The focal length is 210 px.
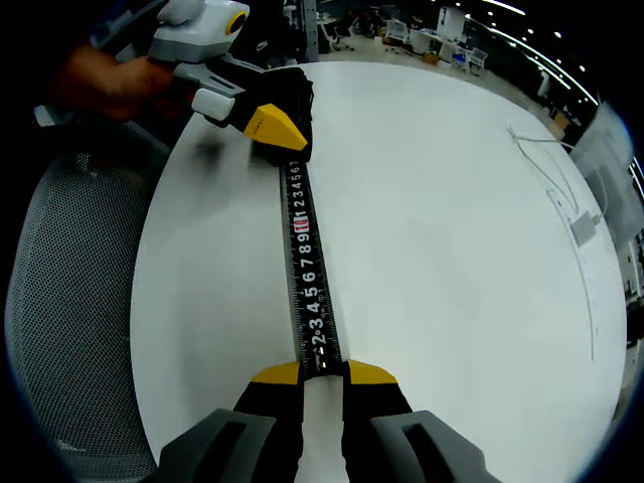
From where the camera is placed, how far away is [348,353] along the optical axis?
12.6 centimetres

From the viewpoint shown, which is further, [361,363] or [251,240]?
[251,240]

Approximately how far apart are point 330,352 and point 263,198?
0.438ft

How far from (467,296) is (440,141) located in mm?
177

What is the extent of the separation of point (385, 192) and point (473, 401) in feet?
0.616

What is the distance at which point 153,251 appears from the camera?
160 mm

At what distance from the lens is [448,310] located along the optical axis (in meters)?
0.133

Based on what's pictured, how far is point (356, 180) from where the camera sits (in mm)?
176

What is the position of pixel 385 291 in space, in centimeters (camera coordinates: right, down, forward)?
(4.2, 2.4, 14.0)

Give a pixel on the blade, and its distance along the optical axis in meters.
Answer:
(307, 272), 0.129 meters

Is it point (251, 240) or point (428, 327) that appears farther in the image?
point (251, 240)

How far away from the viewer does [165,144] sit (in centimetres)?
22.9

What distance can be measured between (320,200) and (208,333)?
5.34 inches

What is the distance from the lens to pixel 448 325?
0.422 ft

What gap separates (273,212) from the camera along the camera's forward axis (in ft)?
0.549

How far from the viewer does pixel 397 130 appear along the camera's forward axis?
202 mm

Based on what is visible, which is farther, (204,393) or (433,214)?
(433,214)

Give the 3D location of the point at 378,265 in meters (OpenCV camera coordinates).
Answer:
(0.038, 0.006, 0.147)
